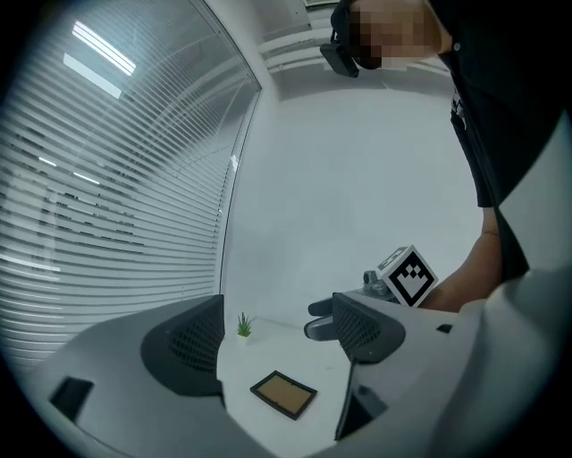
Prompt: Less than 0.4 m from the camera: is that where the point at <269, 325> is?
a. No b. Yes
Response: a

Prompt: What distance is the point at <364, 127> from the camera at?
a. 0.772 m b. 0.502 m c. 1.185 m d. 1.821 m
Response: a

Prompt: Please tell me the depth of the tiny potted plant @ <245, 328> as seen from the camera.
a. 0.501 m b. 0.127 m c. 0.252 m d. 0.996 m
Response: a

Prompt: Who's closer to the camera, the point at <189, 285> or the point at <200, 301>?
a. the point at <200, 301> b. the point at <189, 285>
Response: a

Prompt: Is the camera more than 0.09 m away from the point at <323, 307>?
a. No b. Yes
Response: b

Prompt: Estimate depth: the point at <211, 197>.
a. 1.097 m b. 2.372 m c. 0.507 m
Response: c

Prompt: Depth estimate for the point at <176, 177>, please.
a. 0.056 m b. 0.104 m c. 0.191 m d. 0.353 m
Response: d

Prompt: How far apart, point to point, are the point at <364, 127> and the point at <189, 285>?
a. 1.375 m b. 2.919 m
Response: a

